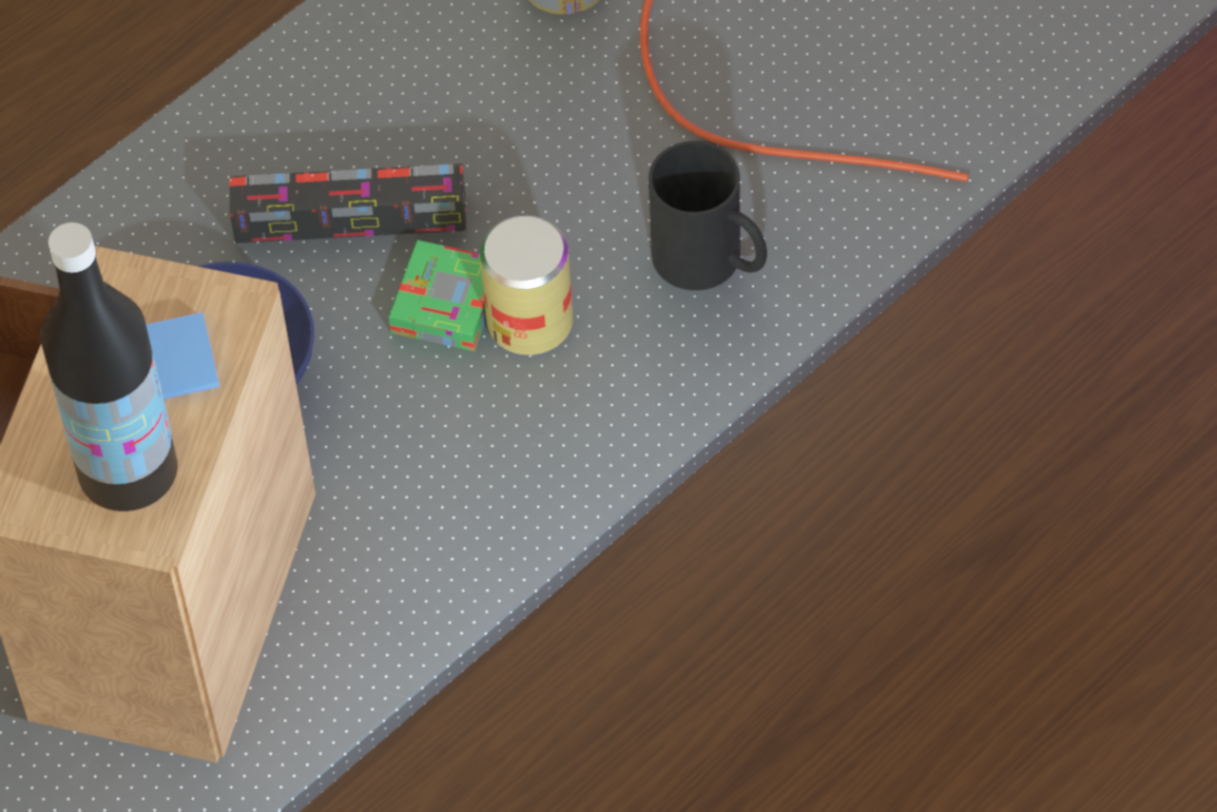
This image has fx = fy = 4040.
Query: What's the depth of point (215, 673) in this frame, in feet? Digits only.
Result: 10.4
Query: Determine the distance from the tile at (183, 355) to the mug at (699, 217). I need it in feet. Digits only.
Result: 1.7
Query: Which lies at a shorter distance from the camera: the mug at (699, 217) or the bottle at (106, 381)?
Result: bottle
